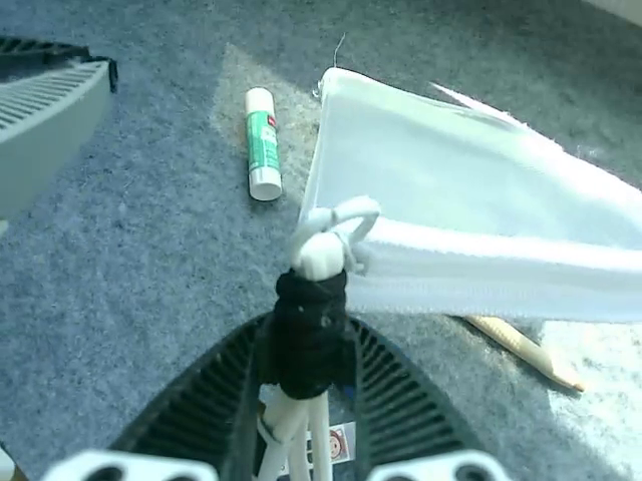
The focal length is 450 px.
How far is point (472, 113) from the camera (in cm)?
32.3
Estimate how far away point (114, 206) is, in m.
0.287
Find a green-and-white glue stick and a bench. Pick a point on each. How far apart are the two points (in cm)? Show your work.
Green-and-white glue stick: at (262, 144), depth ≈ 28.8 cm
Bench: at (131, 300), depth ≈ 25.9 cm
Offset in the image plane ≈ 11.8 cm
Depth offset = 28.8 - 25.9 = 2.9 cm
Total distance = √(offset in the image plane² + depth offset²) = √(11.8² + 2.9²) = 12.2 cm
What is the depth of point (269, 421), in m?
0.121
